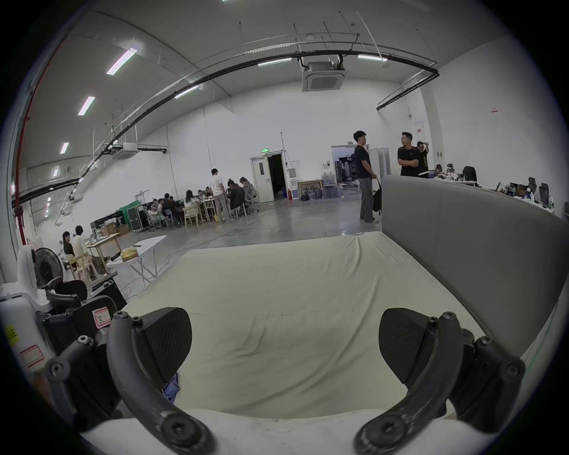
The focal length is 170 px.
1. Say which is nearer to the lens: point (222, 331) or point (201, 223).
Point (222, 331)
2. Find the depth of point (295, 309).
~0.73 meters
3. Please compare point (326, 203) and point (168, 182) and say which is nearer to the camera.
Point (326, 203)
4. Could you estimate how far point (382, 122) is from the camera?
~5.63 meters
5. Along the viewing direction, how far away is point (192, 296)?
~0.90 meters
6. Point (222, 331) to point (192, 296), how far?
~0.40 meters
